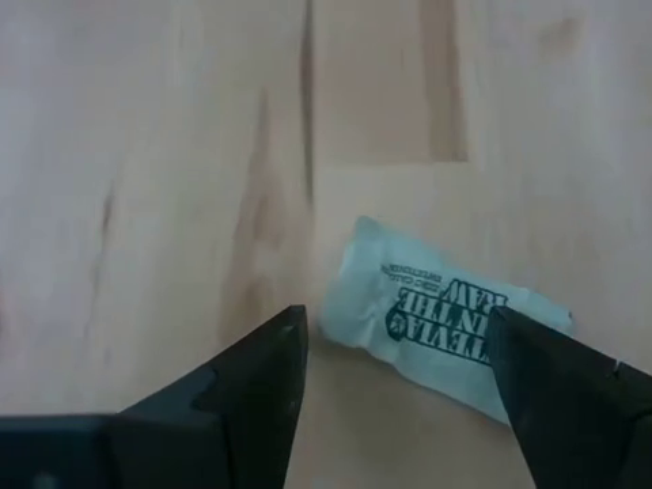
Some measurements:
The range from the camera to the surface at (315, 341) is 111 mm.
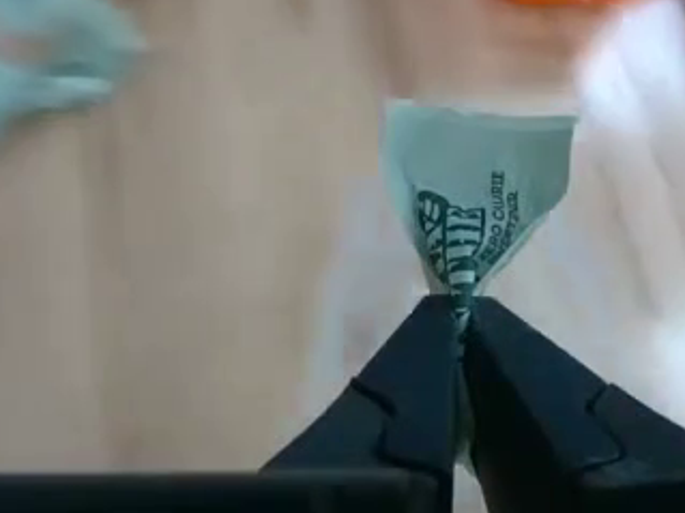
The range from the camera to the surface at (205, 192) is 246 mm.
